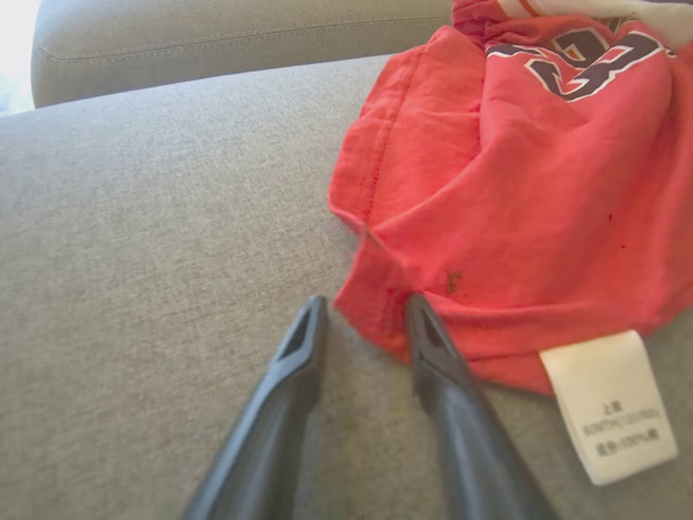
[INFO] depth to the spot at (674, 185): 4.5 in
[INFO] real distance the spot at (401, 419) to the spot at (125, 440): 2.7 in
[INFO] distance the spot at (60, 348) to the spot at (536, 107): 7.6 in
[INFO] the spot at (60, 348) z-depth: 4.1 in
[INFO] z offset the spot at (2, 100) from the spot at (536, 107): 29.5 in
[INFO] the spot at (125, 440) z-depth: 3.5 in
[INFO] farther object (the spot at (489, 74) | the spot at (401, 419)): The spot at (489, 74)
